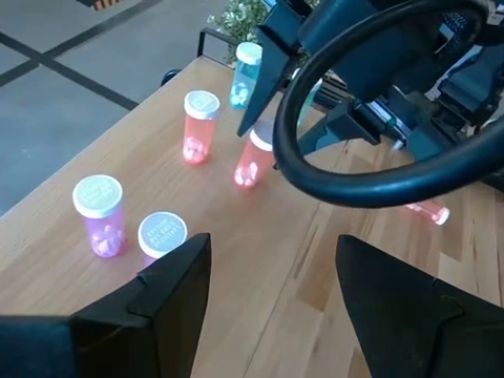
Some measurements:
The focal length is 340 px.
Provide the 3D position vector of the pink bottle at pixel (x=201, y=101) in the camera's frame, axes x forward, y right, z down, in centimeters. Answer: (26.1, -3.7, -6.9)
